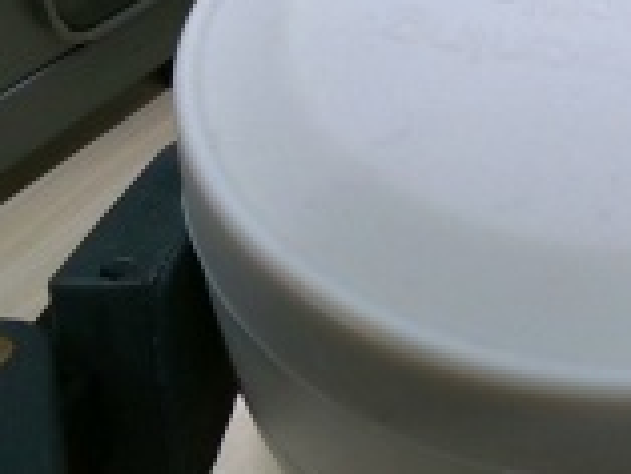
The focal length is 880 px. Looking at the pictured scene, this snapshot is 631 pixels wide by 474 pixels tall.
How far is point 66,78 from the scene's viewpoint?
0.22 metres

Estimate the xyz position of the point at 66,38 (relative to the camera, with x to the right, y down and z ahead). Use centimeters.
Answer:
(-5.9, -4.8, 21.4)

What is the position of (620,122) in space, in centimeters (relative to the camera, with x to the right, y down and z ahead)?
(2.3, -0.9, 6.3)

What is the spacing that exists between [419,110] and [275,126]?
1.1 centimetres

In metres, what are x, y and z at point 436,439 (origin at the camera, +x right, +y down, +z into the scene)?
(0.008, 0.014, 0.060)

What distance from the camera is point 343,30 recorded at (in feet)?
0.23

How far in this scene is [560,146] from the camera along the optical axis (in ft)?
0.20

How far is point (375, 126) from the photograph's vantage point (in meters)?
0.06

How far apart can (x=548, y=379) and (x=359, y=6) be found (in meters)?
0.04

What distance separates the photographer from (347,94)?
6.6cm

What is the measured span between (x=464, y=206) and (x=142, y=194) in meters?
0.04

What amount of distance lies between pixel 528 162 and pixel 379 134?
1.1 cm

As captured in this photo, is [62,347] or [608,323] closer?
[608,323]

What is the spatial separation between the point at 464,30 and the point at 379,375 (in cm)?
3.0

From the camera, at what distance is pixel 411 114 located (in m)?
0.06

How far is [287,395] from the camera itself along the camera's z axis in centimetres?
7.0

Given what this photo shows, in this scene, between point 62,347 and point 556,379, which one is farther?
point 62,347

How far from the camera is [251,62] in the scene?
0.07m

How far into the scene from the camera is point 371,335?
0.06 meters

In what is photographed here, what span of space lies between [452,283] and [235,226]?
0.01m
